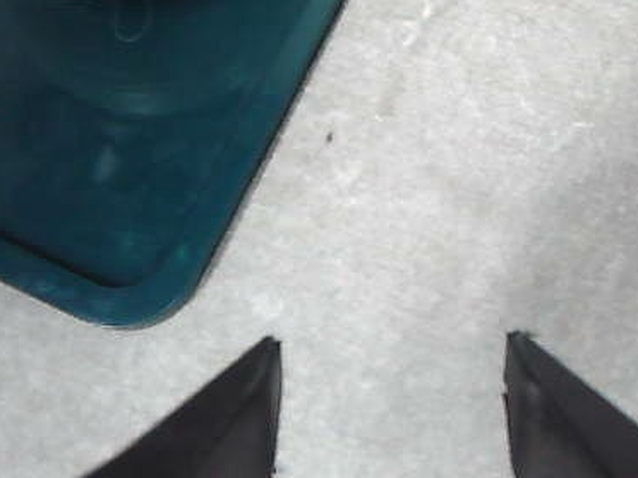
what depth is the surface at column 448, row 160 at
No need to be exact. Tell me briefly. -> The surface at column 448, row 160 sits 10 inches from the camera.
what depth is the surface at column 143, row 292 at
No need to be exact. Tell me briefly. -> The surface at column 143, row 292 sits 10 inches from the camera.
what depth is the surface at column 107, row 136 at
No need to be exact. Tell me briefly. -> The surface at column 107, row 136 sits 10 inches from the camera.
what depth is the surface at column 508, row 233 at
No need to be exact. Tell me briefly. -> The surface at column 508, row 233 sits 10 inches from the camera.
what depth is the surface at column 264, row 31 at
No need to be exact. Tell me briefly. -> The surface at column 264, row 31 sits 10 inches from the camera.
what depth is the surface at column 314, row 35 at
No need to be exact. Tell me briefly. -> The surface at column 314, row 35 sits 10 inches from the camera.
